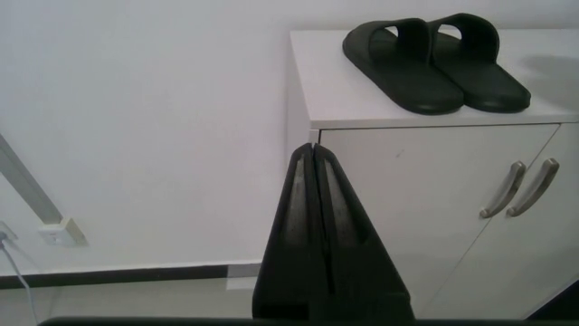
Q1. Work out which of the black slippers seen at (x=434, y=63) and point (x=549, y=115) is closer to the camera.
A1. point (x=549, y=115)

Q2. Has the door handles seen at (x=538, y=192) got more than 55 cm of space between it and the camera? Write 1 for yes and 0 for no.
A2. 0

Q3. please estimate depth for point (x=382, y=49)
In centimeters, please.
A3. 32.6 cm

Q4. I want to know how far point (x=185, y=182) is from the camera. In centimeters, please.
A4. 61.8 cm

